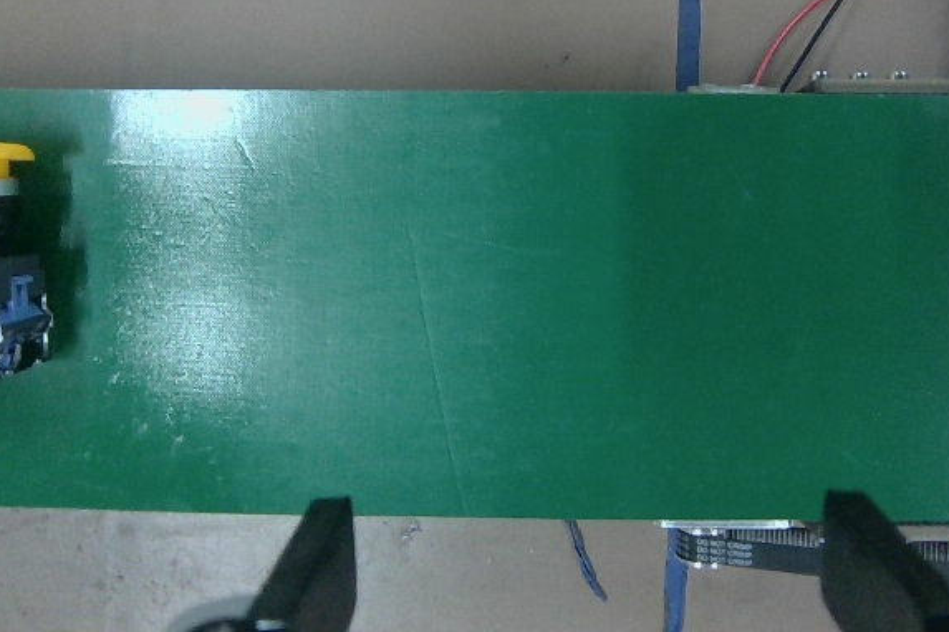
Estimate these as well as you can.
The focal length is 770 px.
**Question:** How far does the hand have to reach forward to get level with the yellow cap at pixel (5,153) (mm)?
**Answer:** 115

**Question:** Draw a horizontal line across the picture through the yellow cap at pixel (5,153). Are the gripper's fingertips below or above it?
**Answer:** below

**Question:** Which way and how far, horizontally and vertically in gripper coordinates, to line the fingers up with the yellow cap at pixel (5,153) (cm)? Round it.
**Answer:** 20 to the left and 8 up

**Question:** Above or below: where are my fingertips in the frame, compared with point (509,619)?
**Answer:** above

